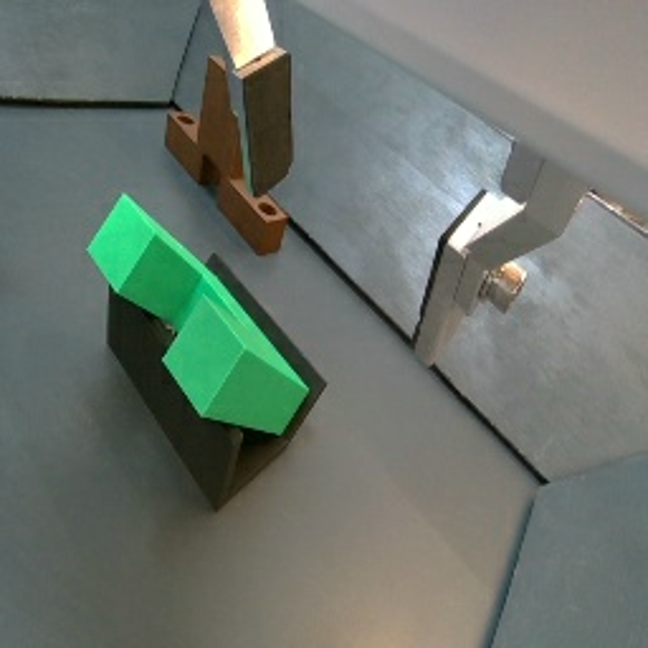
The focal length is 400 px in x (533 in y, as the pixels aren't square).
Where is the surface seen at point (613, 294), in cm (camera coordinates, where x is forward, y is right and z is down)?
(36.2, 27.4, -2.2)

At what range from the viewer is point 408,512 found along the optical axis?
0.272 meters

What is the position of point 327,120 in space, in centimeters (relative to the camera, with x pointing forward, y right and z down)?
(47.1, 1.4, -18.5)

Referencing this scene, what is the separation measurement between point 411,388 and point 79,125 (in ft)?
1.326

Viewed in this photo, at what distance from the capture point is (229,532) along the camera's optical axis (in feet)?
0.721

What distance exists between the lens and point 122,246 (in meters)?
0.200

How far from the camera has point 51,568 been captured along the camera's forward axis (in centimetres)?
18.1

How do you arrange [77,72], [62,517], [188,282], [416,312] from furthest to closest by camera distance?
[77,72], [416,312], [188,282], [62,517]

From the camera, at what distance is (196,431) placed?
21.8cm

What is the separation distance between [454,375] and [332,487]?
0.168 meters

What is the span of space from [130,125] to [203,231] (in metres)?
0.173

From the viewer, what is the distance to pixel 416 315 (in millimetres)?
393

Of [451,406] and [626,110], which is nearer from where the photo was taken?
[626,110]

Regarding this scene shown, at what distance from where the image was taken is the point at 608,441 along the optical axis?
0.334 metres

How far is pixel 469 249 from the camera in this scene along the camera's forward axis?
0.099 meters

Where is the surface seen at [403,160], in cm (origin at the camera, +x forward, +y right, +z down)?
(43.7, 9.6, -13.8)

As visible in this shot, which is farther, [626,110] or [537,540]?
[537,540]

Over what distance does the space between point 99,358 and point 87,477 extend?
0.224 ft

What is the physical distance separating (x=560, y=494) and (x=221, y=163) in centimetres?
37.8

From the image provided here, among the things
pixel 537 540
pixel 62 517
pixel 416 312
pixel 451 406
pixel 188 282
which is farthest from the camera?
pixel 416 312

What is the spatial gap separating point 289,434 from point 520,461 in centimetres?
21.9

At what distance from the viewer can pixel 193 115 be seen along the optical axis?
0.519m

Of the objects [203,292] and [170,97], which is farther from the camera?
[170,97]
